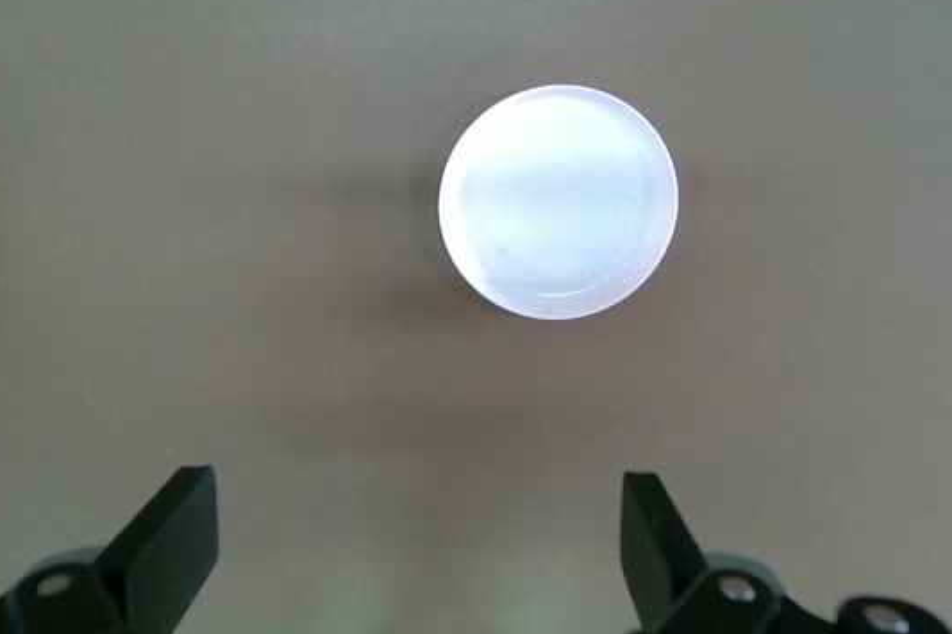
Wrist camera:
**Question:** Before grasping the white plate @ <559, 181>, what lateral and vertical alignment move is needed?
**Answer:** Correction is 8.5 centimeters to the right and 5.9 centimeters up.

**Question:** how much further does the gripper need to advance to be level with the white plate @ <559, 181>
**Answer:** Looks like 38.9 centimeters.

